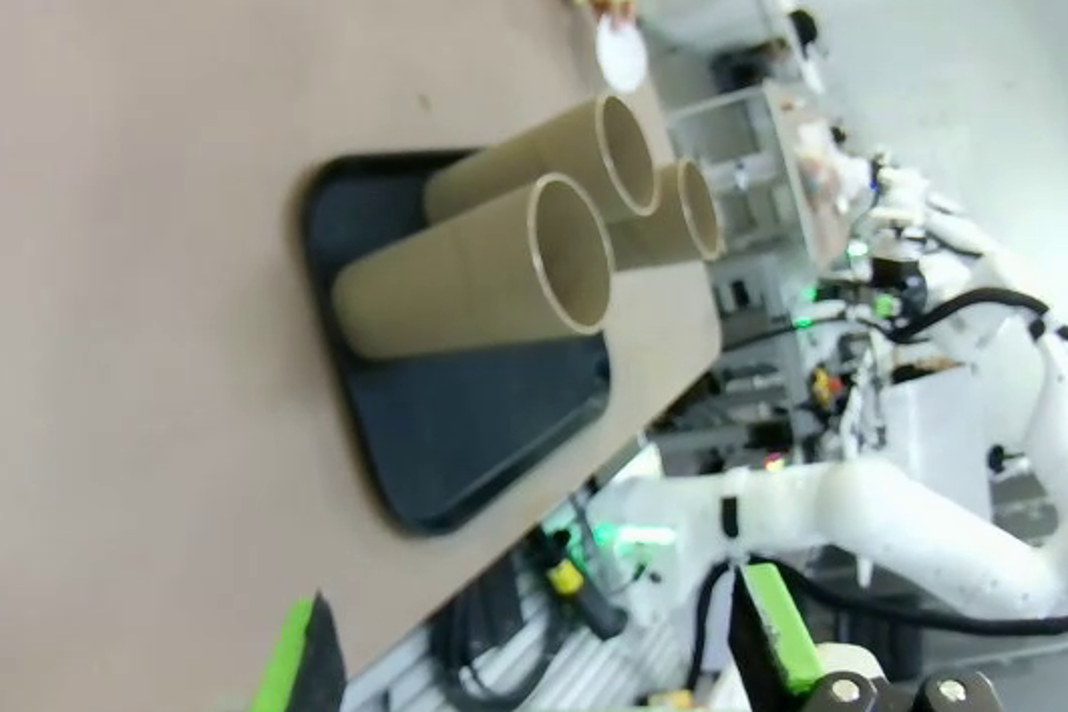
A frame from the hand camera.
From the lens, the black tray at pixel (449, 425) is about 52 cm away.
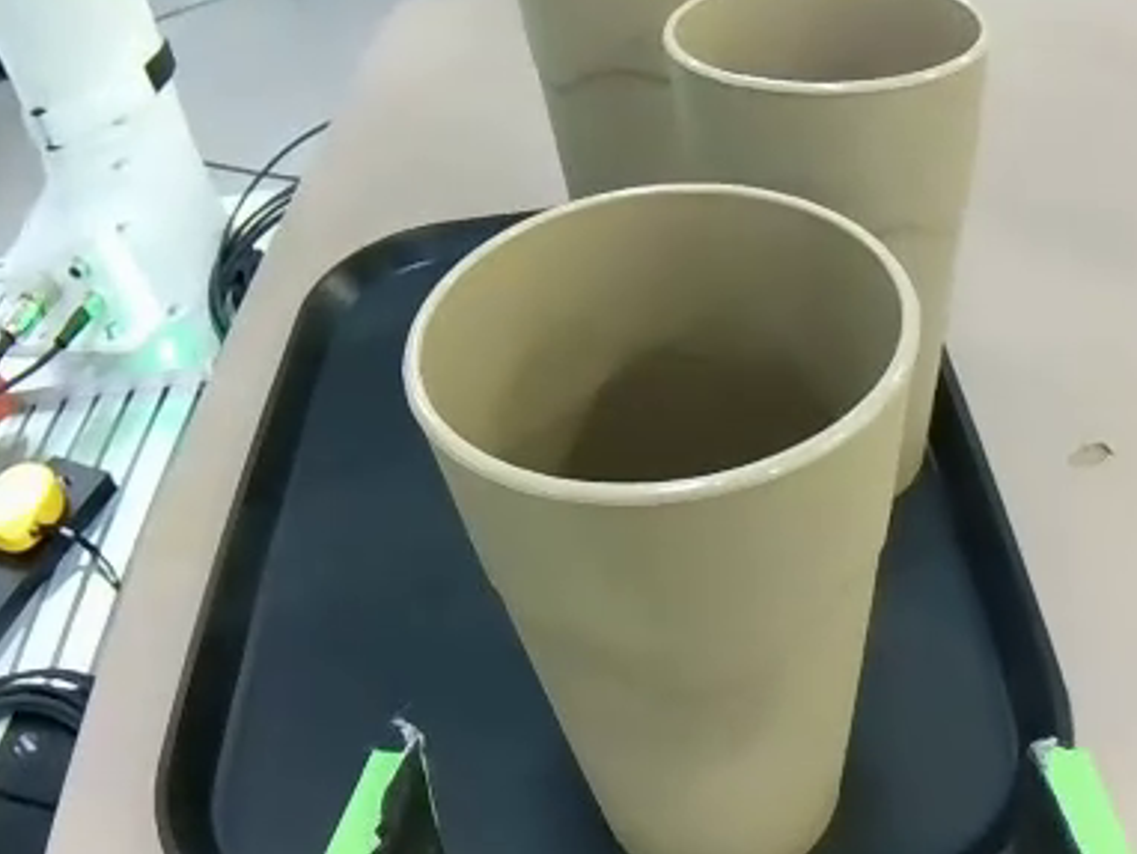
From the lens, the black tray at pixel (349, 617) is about 34 cm away.
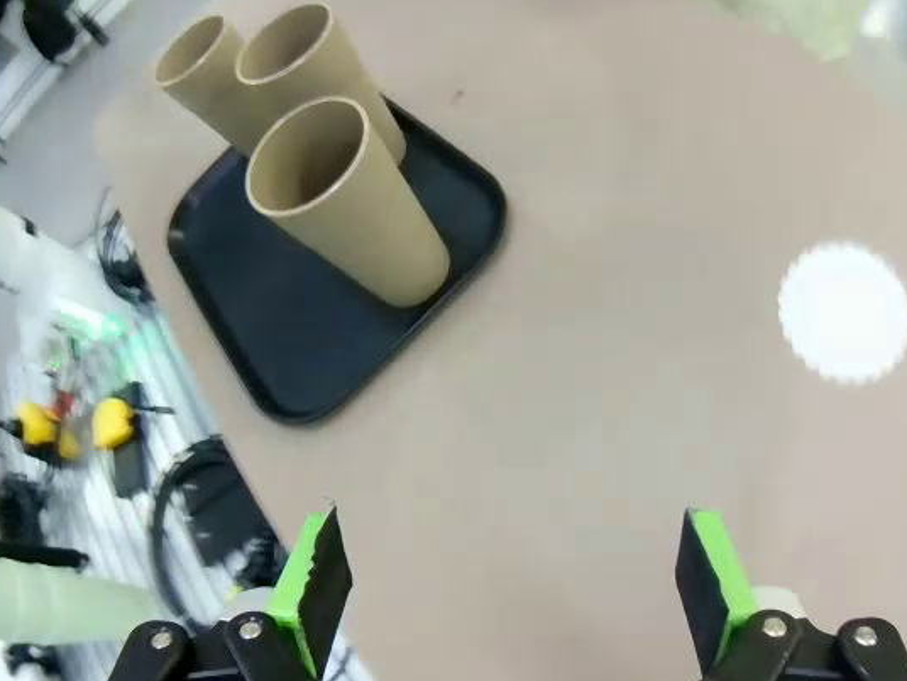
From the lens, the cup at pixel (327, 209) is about 33 cm away.
